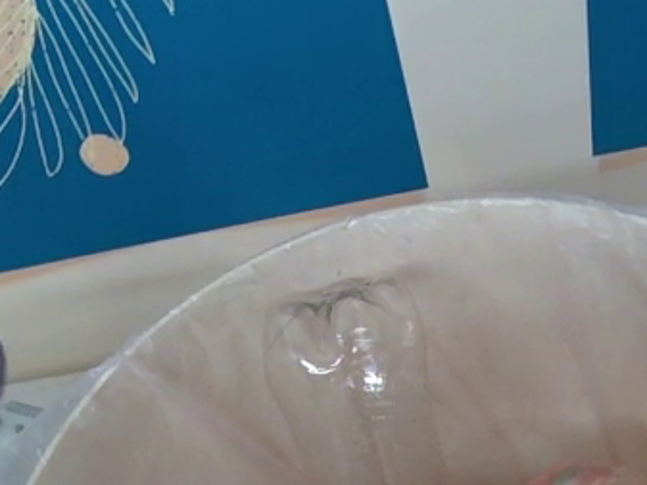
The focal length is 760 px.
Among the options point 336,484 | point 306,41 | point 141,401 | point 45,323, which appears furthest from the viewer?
point 45,323

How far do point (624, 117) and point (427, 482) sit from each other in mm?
352

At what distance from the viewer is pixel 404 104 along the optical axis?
0.533 metres

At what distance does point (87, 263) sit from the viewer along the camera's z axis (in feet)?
2.109

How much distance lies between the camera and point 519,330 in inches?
12.15

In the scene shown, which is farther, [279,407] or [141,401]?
[279,407]

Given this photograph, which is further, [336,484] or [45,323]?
[45,323]

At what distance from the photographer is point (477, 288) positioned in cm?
29.9

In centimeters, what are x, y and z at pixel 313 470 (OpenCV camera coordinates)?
(-0.4, 9.6, 31.2)

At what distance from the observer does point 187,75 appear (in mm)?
525

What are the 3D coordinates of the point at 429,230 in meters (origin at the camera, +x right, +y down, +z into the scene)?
(0.041, -0.004, 0.288)

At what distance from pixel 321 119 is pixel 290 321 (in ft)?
0.894

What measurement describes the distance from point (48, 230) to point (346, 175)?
0.808 feet

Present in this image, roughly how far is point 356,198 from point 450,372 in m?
0.279

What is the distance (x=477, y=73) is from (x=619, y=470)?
0.317 metres

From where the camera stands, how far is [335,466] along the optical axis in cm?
30.4

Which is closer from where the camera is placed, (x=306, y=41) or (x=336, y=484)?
(x=336, y=484)

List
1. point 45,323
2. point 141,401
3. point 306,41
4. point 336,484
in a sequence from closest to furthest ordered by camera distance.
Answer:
1. point 141,401
2. point 336,484
3. point 306,41
4. point 45,323

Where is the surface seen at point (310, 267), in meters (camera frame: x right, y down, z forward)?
(-0.005, 0.010, 0.295)

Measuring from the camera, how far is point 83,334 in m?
0.700

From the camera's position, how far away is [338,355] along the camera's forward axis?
291 millimetres

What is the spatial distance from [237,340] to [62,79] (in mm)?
313

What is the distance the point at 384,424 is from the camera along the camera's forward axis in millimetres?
287
